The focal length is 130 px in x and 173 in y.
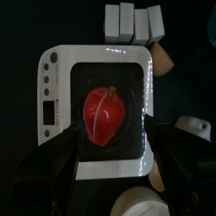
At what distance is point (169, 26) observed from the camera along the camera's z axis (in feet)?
0.83

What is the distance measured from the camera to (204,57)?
0.844 feet

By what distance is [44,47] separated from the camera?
0.23 m

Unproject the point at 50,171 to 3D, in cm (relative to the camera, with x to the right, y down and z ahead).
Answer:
(-3.2, 2.6, 7.1)

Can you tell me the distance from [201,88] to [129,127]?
0.538ft

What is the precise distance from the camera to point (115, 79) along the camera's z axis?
8.04 inches

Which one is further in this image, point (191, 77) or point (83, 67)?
point (191, 77)

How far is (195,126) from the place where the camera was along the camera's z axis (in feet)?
0.68

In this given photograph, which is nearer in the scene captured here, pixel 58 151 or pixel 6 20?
pixel 58 151

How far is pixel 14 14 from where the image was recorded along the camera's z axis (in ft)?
0.73

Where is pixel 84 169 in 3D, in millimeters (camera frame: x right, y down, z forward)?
(-35, 68, 194)

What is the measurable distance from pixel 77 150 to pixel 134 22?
0.17 m

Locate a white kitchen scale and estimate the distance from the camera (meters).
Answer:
[59, 101], 0.192 meters

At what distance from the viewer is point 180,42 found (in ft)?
0.83

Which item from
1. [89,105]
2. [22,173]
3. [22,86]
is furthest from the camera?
[22,86]

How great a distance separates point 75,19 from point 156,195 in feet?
0.85

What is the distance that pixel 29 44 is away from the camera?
0.735 ft

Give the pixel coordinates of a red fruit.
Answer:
[103, 114]

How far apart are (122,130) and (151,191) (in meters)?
0.09
